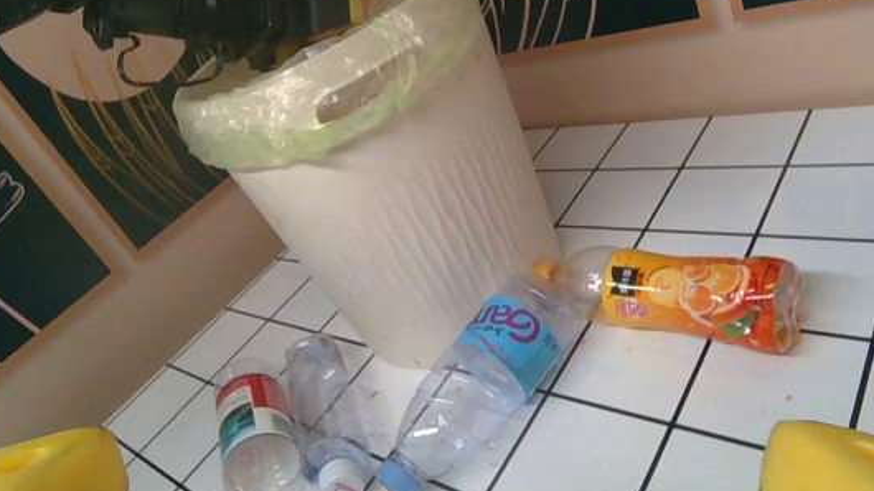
Scanning the image from left to right, would you reach the orange bottle at (700, 295) before or after the gripper?
Answer: After
If you stood beside the camera facing the same way as the lens, which side is the orange bottle at (700, 295) on, right or left?
Answer: Right
